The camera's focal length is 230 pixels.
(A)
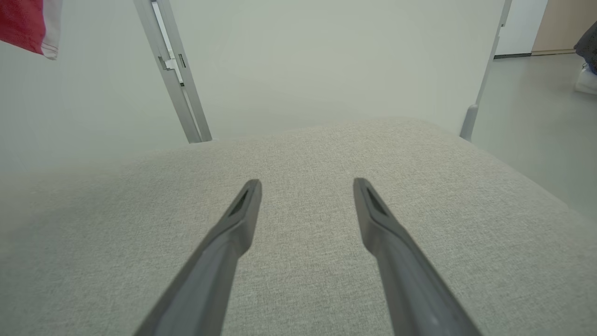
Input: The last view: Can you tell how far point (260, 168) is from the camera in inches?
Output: around 13.1 in
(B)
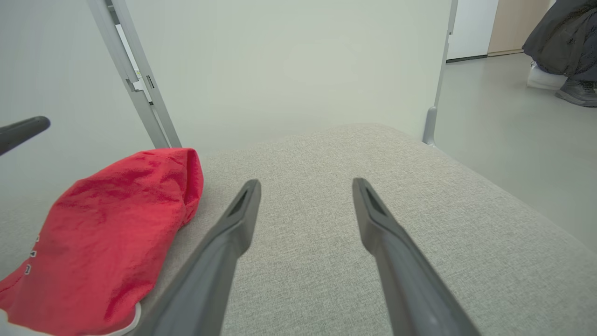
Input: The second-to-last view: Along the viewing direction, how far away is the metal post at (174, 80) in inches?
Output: around 25.7 in
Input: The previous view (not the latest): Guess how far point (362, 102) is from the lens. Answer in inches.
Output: around 29.9 in
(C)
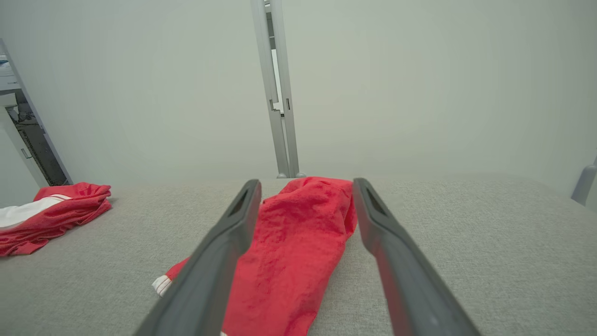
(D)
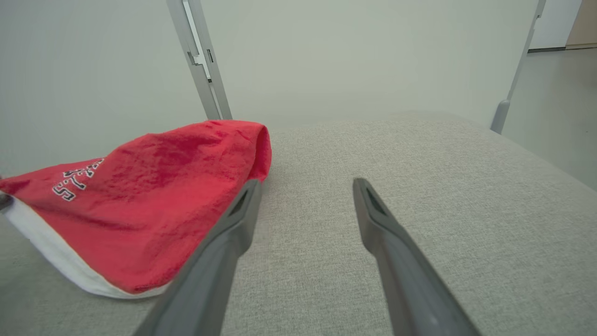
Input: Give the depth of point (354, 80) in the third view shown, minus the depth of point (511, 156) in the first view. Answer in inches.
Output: -24.0 in
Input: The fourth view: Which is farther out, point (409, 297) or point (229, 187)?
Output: point (229, 187)
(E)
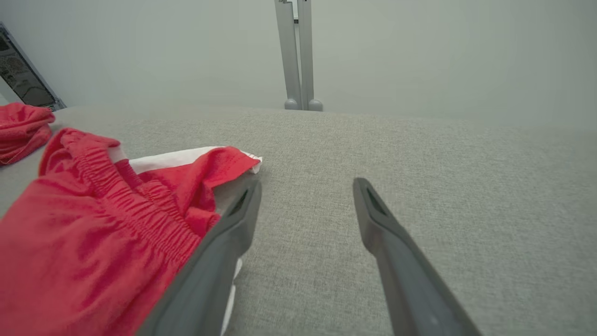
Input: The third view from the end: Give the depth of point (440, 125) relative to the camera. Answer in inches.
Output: around 27.0 in
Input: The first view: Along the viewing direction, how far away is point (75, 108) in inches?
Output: around 25.4 in
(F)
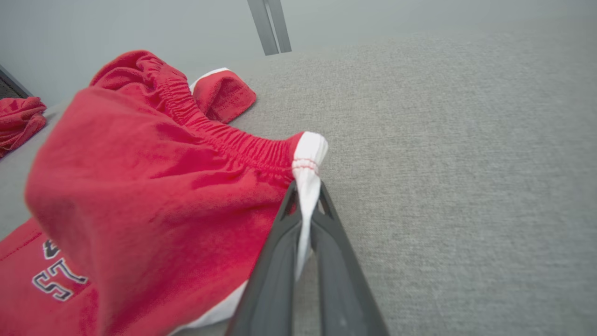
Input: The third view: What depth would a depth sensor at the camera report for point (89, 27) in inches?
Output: around 28.3 in
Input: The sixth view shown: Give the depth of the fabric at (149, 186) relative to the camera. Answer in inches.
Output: around 4.3 in
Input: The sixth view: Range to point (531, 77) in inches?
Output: around 7.0 in
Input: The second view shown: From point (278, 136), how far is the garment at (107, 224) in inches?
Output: around 24.7 in
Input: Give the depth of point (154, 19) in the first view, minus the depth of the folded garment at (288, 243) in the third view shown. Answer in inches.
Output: 13.4 in
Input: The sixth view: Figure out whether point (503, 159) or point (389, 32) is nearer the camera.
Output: point (503, 159)
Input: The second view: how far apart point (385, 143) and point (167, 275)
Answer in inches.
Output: around 15.0 in
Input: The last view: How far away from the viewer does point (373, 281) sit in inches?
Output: around 4.3 in
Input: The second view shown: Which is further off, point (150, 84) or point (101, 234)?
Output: point (150, 84)
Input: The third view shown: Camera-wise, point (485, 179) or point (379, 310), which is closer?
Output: point (379, 310)
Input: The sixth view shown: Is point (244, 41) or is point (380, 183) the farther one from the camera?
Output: point (244, 41)
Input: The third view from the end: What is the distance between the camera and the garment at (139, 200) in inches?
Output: around 8.0 in
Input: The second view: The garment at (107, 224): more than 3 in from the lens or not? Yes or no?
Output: yes
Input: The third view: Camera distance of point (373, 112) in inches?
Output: around 27.6 in
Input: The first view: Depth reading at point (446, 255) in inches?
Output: around 7.9 in
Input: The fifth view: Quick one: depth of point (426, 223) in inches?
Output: around 7.1 in
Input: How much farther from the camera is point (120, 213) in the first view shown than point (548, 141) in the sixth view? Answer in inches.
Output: 5.5 in
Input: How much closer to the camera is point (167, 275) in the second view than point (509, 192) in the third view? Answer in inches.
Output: 6.1 in
